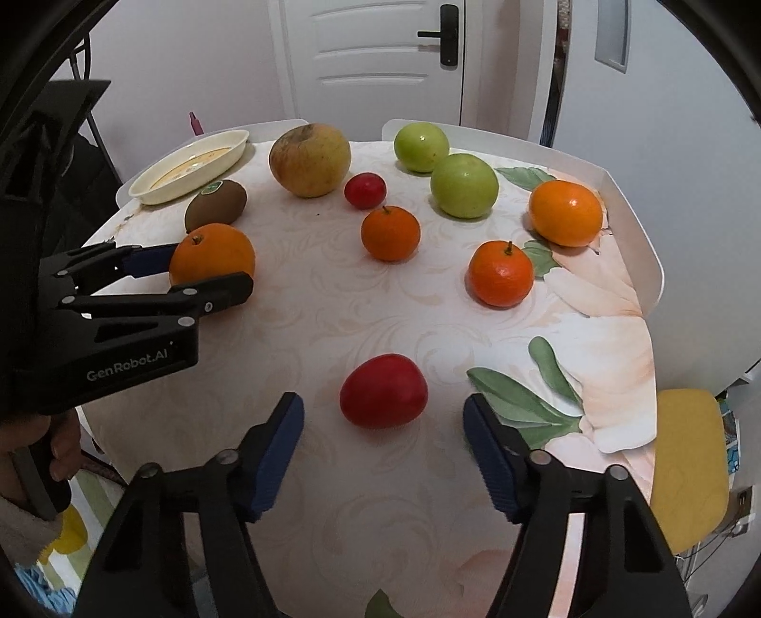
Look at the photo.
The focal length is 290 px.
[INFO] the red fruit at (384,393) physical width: 0.034 m
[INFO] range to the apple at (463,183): 0.180 m
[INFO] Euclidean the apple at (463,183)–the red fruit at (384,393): 0.156 m
